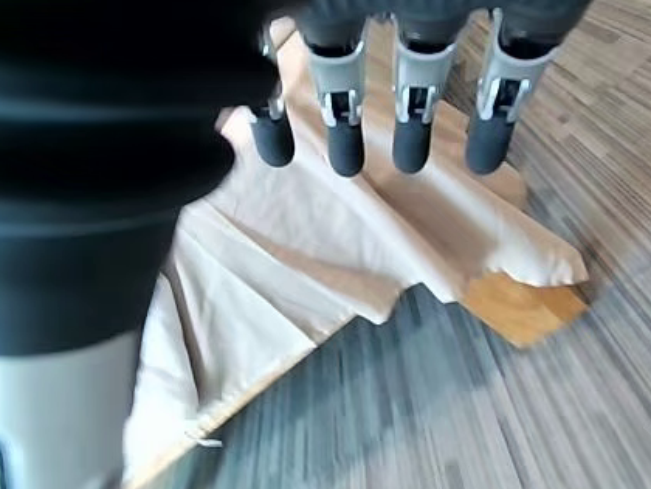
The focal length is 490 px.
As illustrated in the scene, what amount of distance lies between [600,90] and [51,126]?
1114mm

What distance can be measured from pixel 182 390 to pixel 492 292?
0.485 m

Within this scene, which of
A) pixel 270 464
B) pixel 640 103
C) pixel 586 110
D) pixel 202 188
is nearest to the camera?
pixel 202 188

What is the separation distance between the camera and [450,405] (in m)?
0.823

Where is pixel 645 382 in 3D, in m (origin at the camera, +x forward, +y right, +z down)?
(0.609, 0.408, 0.176)

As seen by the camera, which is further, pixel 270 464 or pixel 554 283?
pixel 270 464

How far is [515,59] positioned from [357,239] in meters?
0.517

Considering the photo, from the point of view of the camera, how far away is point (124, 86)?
5.7 centimetres

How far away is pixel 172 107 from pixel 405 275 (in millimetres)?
614

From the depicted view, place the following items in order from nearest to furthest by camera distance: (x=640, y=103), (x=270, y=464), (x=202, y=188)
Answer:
(x=202, y=188) < (x=640, y=103) < (x=270, y=464)

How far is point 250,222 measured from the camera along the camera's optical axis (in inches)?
24.55

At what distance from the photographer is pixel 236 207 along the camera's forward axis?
24.24 inches

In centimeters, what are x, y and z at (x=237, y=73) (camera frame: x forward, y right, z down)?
(6.5, -1.1, -2.2)

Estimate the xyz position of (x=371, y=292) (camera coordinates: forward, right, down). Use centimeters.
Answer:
(66.5, 6.3, 6.6)

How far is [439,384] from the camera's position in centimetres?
86.9

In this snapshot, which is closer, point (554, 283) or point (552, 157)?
point (554, 283)

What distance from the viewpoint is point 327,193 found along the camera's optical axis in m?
0.604

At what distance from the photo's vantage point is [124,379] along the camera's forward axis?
8.0 cm

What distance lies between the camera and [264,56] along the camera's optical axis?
0.069 m

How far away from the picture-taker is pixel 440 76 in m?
0.149

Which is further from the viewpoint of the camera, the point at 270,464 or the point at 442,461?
the point at 270,464

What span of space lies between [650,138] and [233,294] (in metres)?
0.729
